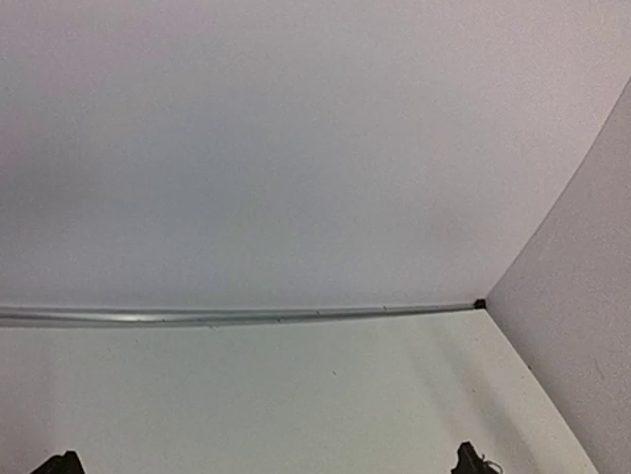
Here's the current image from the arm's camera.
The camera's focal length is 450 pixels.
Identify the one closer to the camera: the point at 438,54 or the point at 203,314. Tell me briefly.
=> The point at 438,54.
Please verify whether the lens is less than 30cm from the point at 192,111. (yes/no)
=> no
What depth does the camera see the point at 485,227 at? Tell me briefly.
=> Approximately 80.8cm.
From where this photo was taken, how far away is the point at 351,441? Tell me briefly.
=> Close to 55.2cm.
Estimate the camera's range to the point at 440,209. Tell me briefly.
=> 72.3cm from the camera.
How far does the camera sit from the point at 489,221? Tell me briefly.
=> I'd estimate 80.0cm.
